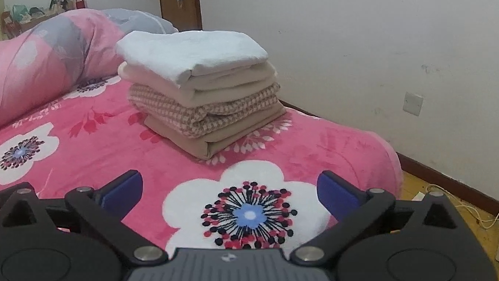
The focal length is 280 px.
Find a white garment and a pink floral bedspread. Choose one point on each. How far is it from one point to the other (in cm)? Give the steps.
White garment: at (178, 57), depth ~ 39.8 cm
Pink floral bedspread: at (86, 137), depth ~ 59.3 cm
Offset across the image ~ 30.3 cm
Depth offset = 59.3 - 39.8 = 19.5 cm
Total distance = sqrt(offset across the image**2 + depth offset**2) = sqrt(30.3**2 + 19.5**2) = 36.0 cm
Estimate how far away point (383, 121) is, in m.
1.135
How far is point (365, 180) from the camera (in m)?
0.399
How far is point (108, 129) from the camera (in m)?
0.620
